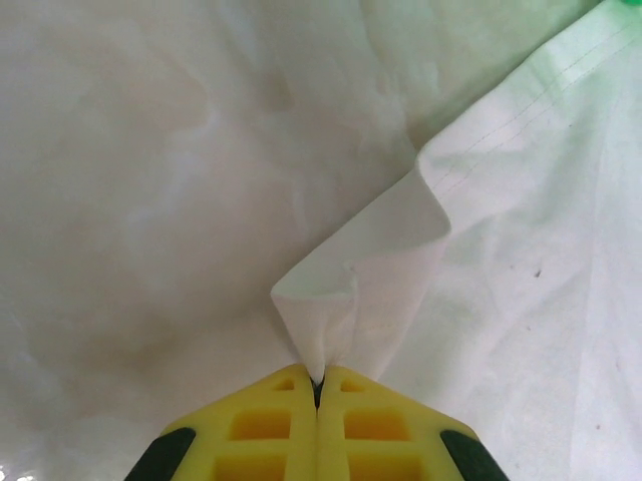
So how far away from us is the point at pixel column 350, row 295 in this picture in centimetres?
12.3 cm.
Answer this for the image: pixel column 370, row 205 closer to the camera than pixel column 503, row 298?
Yes.
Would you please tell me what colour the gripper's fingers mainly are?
The gripper's fingers are mainly yellow.
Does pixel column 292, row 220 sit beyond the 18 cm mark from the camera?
No.
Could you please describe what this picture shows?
A gripper is pinching the edge of a piece of fabric that lies on a smooth, marbled surface.
